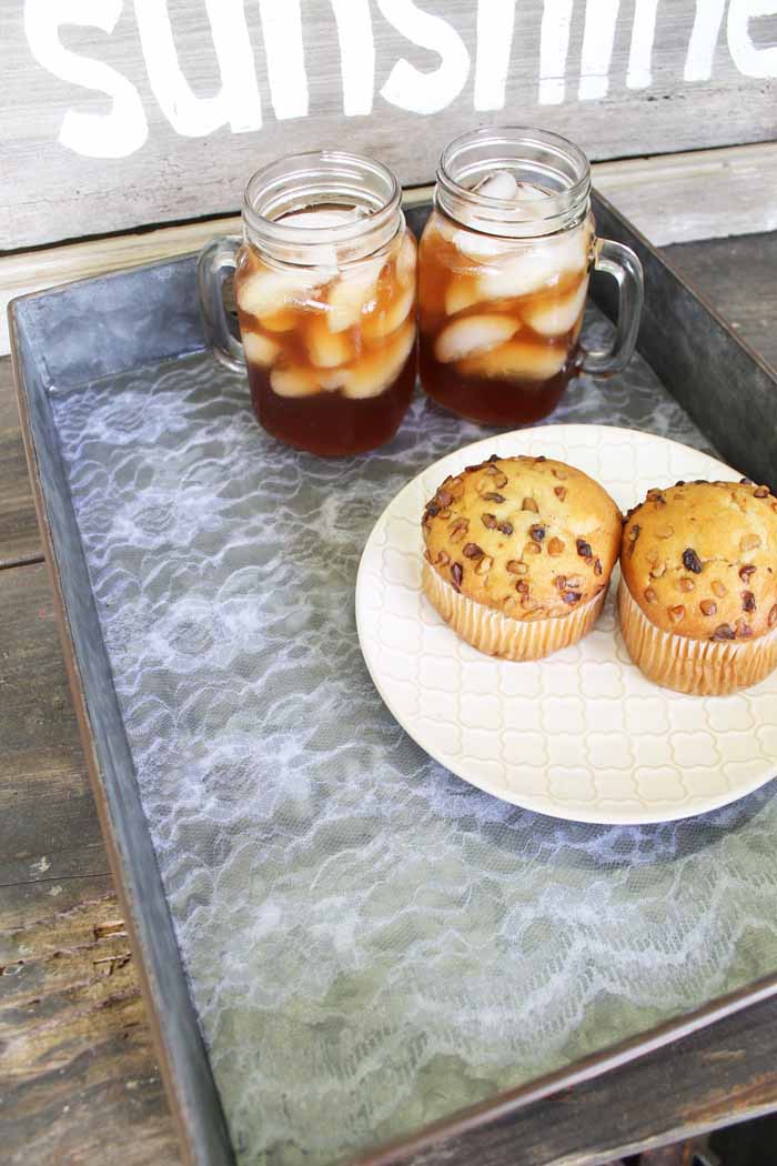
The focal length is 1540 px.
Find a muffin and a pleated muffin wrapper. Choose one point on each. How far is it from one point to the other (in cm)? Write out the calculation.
Muffin: at (520, 555), depth ~ 59.4 cm
Pleated muffin wrapper: at (507, 627), depth ~ 59.8 cm
Offset across the image ~ 2.8 cm
Depth offset = 59.8 - 59.4 = 0.4 cm
Total distance = sqrt(offset across the image**2 + depth offset**2) = sqrt(2.8**2 + 0.4**2) = 2.8 cm
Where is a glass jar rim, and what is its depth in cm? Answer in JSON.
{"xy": [322, 189], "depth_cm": 68.3}
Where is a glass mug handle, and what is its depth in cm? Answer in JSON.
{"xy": [626, 307], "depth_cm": 69.8}
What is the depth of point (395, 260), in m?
0.658
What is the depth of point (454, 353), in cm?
69.2
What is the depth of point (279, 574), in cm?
65.7
